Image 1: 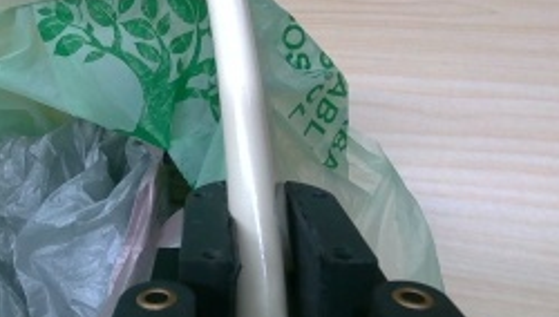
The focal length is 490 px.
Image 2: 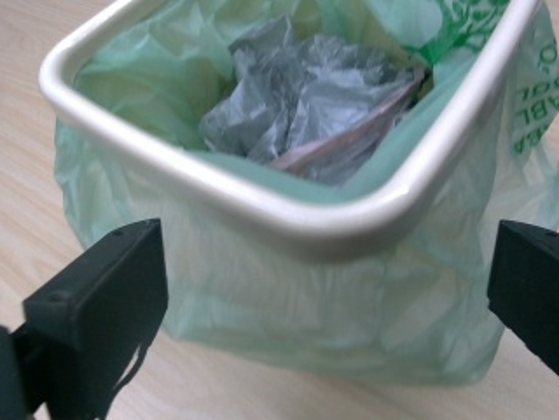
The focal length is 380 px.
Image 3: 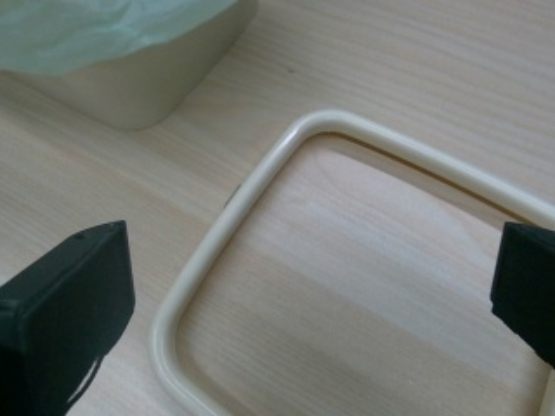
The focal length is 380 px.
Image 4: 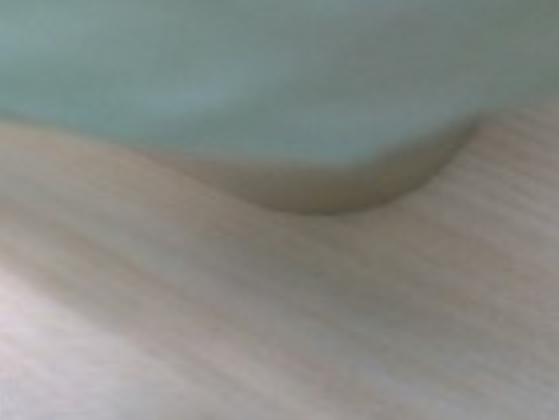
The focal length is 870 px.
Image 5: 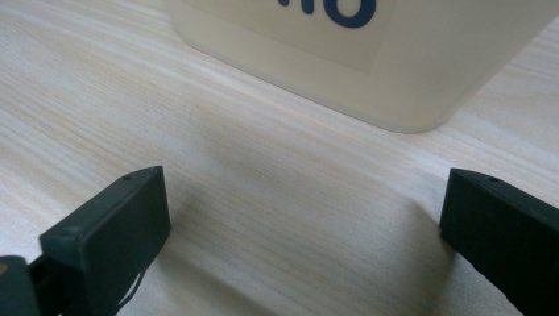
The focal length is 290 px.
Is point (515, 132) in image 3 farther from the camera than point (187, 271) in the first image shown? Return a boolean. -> true
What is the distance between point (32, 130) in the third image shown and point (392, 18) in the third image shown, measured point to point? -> 238 mm
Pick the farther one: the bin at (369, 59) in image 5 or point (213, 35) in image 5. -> point (213, 35) in image 5
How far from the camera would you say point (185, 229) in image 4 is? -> 127 mm
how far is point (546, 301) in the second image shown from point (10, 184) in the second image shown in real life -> 382 mm
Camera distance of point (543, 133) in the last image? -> 115 mm
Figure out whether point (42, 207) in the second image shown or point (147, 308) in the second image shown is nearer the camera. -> point (147, 308) in the second image shown
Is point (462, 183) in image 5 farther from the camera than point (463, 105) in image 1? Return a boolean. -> false
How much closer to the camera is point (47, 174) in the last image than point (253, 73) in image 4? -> 34 mm
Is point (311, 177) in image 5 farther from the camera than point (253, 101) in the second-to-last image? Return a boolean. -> false
